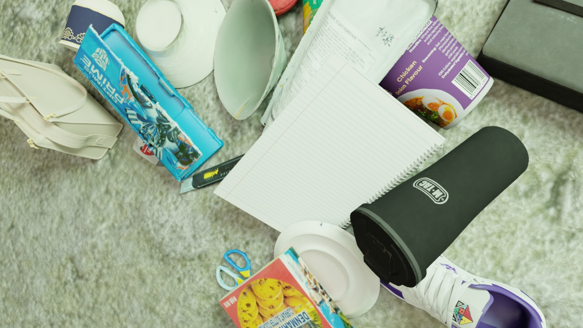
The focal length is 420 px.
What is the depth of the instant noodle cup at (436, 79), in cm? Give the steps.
Edges: (406, 50), (475, 106)
True size across the view ≈ 11.3 cm
Apparent size = √((475 - 406)² + (106 - 50)²) = 89 px
Distance from the camera = focal length × true size / apparent size = 420 × 11.3 / 89 = 53.3 cm
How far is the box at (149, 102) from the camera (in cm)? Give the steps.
Edges: (86, 32), (202, 164)
True size across the view ≈ 26.0 cm
Apparent size = √((202 - 86)² + (164 - 32)²) = 176 px
Distance from the camera = focal length × true size / apparent size = 420 × 26.0 / 176 = 62.0 cm
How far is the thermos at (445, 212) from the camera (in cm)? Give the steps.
Edges: (367, 266), (504, 129)
True size across the view ≈ 23.0 cm
Apparent size = √((504 - 367)² + (266 - 129)²) = 194 px
Distance from the camera = focal length × true size / apparent size = 420 × 23.0 / 194 = 49.8 cm
